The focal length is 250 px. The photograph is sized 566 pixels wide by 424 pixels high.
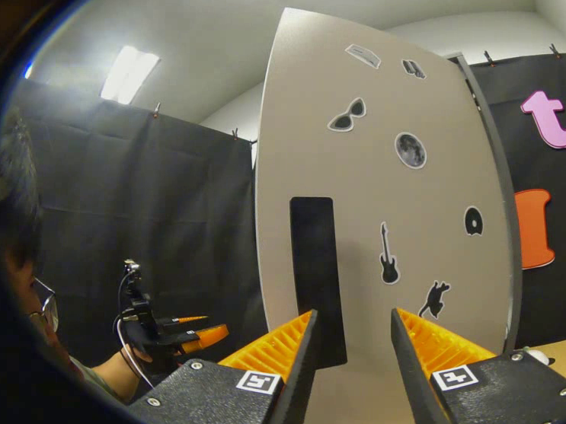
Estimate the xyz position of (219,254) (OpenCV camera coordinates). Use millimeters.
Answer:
(-334, 242, 1204)

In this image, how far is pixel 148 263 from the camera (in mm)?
933

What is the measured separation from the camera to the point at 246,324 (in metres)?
0.970

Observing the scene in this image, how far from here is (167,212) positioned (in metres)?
1.127

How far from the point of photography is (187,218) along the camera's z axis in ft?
3.817

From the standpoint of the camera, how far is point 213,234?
121.6cm

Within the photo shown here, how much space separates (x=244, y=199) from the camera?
1.243 m

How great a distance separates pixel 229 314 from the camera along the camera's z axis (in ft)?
3.365

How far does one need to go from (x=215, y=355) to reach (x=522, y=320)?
104.4 centimetres

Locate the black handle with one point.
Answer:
(316, 278)

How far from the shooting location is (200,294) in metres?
1.032

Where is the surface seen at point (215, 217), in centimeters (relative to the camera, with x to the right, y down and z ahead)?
(-34.7, 3.2, 120.8)

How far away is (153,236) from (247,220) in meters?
0.477
